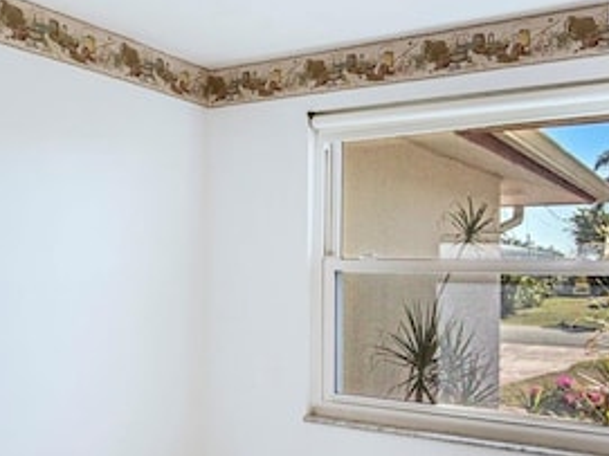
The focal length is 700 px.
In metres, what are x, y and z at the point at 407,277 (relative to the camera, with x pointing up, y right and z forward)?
(-0.21, 0.42, 2.84)

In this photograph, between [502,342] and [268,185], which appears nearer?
[502,342]

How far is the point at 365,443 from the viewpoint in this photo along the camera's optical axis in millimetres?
2715

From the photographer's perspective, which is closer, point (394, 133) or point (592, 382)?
point (592, 382)

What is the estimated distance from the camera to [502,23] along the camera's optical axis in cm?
254

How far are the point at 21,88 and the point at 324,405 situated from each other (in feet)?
5.48

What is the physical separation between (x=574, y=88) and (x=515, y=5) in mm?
338

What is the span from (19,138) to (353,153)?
1304mm

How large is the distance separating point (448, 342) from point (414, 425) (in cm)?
35

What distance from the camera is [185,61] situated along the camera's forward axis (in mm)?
3117

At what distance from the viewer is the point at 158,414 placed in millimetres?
2920

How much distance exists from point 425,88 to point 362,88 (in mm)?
271

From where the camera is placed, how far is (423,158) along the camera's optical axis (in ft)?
9.36

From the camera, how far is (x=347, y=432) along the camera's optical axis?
2.76 meters

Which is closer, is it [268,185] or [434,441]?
[434,441]

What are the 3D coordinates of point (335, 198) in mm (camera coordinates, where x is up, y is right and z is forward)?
(115, 137, 3010)

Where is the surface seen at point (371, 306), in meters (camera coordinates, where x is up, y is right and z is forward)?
(-0.34, 0.28, 2.91)

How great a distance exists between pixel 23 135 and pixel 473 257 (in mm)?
1670

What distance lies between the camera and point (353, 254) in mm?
2975

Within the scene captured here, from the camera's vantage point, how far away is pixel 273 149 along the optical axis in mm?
3061

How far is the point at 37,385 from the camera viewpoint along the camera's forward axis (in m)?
2.44
